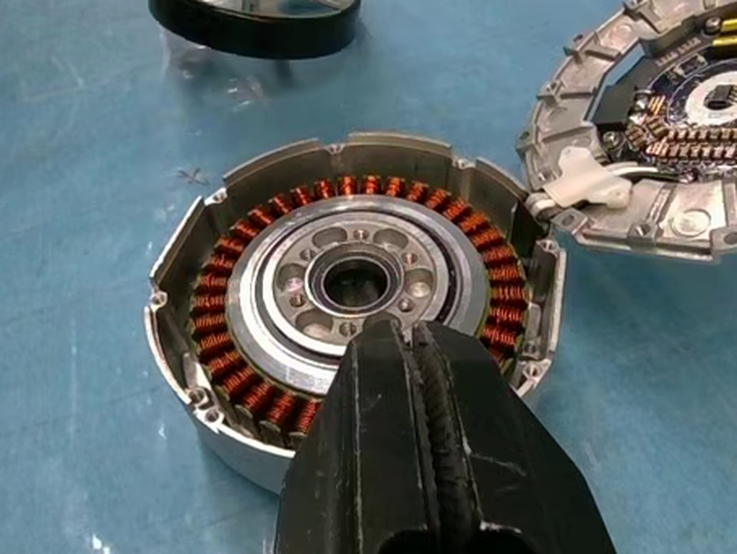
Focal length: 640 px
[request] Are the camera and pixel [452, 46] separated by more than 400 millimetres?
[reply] No.
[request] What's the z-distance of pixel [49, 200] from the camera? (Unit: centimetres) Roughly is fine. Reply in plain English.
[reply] Relative to the camera, pixel [49, 200] sits at a depth of 23 centimetres.
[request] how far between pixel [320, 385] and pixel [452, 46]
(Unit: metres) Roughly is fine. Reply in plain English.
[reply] Going straight from pixel [320, 385] to pixel [452, 46] covers 0.18 metres.
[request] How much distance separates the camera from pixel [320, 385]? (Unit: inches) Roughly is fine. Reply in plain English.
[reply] In camera coordinates, pixel [320, 385] has a depth of 5 inches.
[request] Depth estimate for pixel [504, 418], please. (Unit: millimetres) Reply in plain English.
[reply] The distance from the camera to pixel [504, 418] is 72 millimetres.
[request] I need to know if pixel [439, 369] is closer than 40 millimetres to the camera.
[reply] No.
